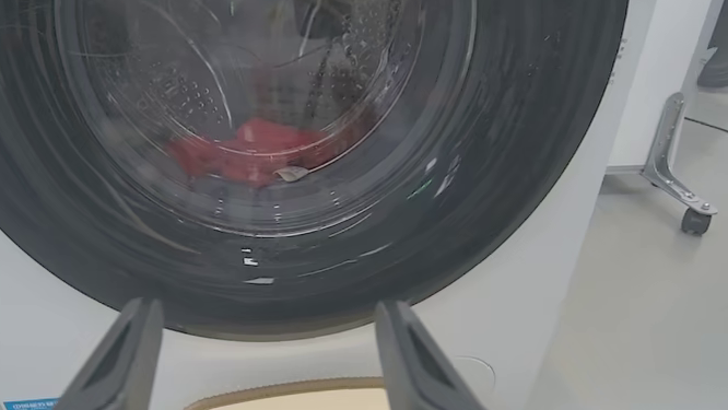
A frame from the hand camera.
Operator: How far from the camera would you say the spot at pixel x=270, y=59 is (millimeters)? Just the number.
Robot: 440
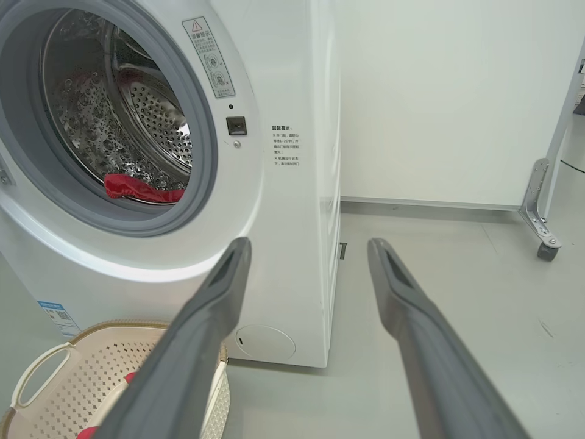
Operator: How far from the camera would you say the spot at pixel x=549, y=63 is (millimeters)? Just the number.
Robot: 683
